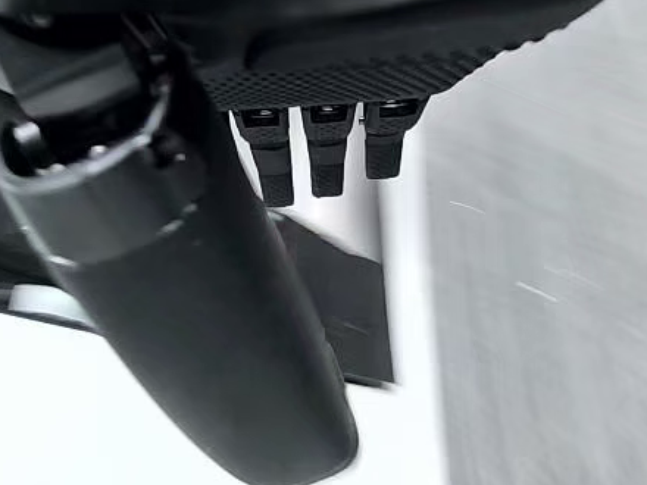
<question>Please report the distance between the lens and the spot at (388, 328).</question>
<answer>It's 61.0 cm away.</answer>
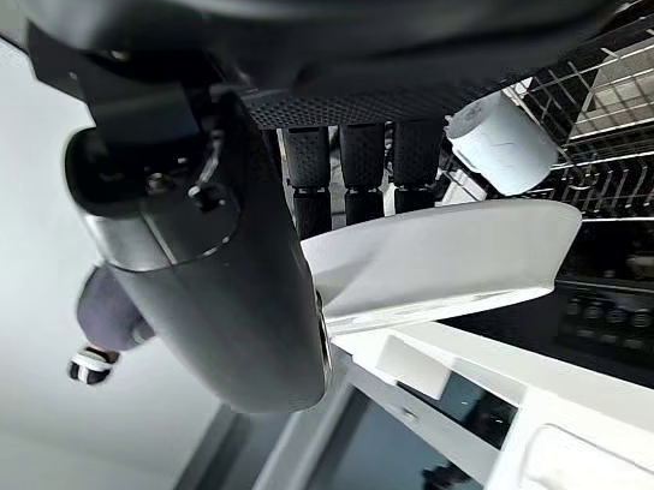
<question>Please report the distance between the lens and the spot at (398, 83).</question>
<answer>It's 6.2 cm away.</answer>
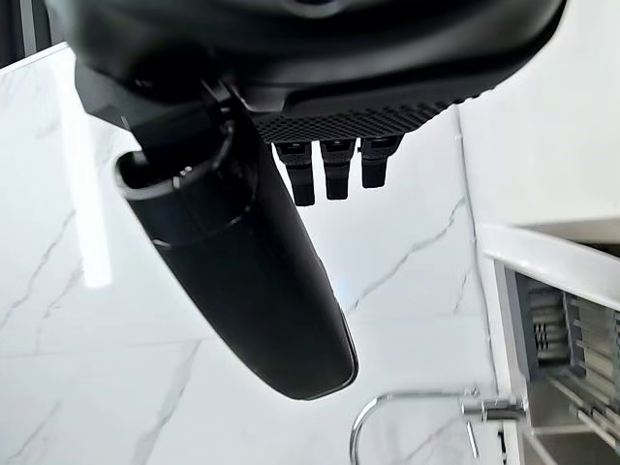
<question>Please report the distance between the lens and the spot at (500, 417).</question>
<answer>It's 50.4 cm away.</answer>
